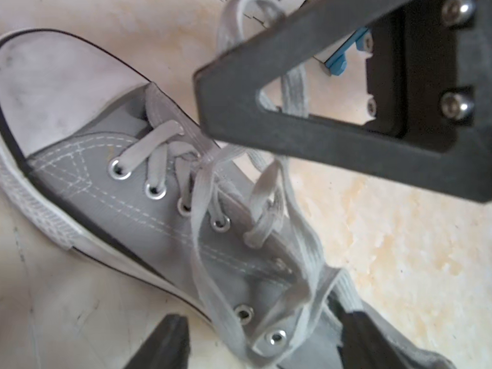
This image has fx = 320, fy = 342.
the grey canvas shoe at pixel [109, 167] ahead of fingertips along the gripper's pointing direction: 0.054 m
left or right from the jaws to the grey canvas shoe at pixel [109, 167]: left
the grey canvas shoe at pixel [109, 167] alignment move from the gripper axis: 0.063 m left; 0.021 m up
